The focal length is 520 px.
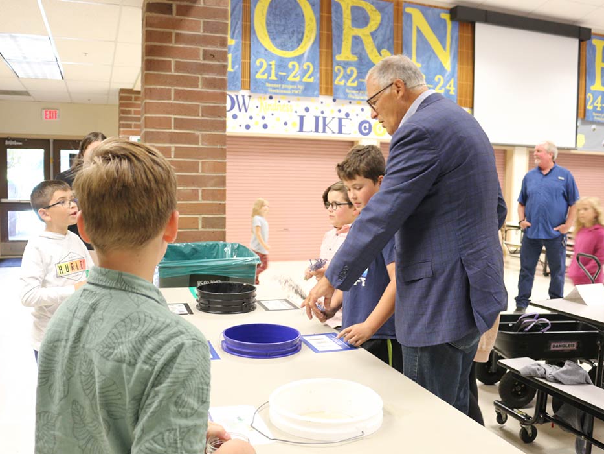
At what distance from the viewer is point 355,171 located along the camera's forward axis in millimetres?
2093

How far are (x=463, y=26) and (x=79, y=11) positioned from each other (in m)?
6.87

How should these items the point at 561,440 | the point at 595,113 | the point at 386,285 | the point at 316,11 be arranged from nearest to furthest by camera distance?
the point at 386,285, the point at 561,440, the point at 316,11, the point at 595,113

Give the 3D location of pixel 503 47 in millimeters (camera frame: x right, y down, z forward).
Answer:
(3648, -3245, 9385)

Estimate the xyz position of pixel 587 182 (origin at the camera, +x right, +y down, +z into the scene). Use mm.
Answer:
(5974, -928, 10885)

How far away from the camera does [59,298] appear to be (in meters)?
2.25

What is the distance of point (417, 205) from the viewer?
1.65 meters

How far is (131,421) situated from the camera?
790 millimetres

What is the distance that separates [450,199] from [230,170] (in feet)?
24.0

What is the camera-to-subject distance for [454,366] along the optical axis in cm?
166

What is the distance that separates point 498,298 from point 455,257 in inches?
6.9

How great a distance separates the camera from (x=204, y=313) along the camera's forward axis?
2.18 meters

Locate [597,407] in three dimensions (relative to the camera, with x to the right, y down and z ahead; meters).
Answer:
(1.30, 0.80, 2.29)

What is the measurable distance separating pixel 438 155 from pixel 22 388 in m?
3.27

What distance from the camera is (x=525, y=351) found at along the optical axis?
3005mm

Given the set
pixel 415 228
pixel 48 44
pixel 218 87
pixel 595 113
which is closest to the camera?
pixel 415 228

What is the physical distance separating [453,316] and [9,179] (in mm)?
10083

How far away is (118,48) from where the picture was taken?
19.4 ft

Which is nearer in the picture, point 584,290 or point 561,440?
point 561,440

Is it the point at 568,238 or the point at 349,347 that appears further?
the point at 568,238

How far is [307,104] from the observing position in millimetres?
8556

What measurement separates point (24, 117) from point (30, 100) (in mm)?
358

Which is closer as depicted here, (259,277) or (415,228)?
(415,228)
